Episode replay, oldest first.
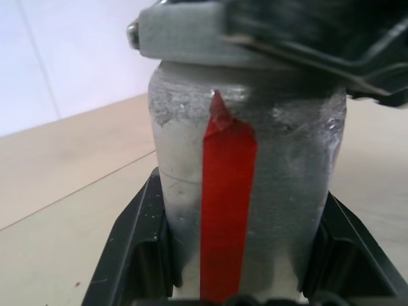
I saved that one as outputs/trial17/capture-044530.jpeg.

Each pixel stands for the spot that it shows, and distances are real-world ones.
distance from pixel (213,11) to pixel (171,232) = 5.1 centimeters
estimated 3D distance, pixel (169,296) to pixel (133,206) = 2.6 centimeters
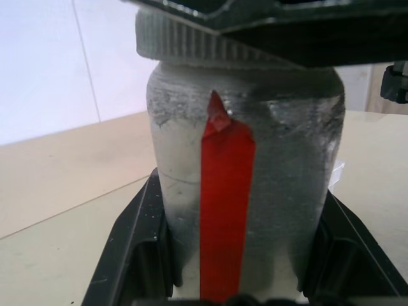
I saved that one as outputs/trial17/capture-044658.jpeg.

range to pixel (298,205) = 5.6 centimeters
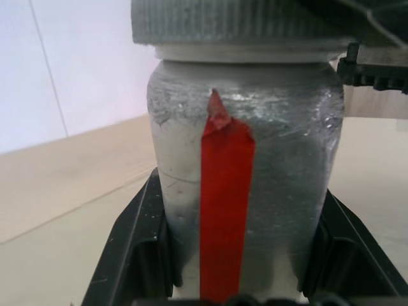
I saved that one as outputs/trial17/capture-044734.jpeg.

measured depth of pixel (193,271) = 6.4 centimeters
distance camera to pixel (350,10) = 4.4 centimeters
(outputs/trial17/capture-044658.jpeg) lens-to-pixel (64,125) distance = 57.9 centimeters
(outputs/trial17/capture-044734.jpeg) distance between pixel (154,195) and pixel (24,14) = 63.1 centimeters
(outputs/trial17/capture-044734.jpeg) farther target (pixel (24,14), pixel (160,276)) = pixel (24,14)
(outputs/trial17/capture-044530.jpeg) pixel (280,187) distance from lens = 5.4 centimeters
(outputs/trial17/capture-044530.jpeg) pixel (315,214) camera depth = 5.9 centimeters
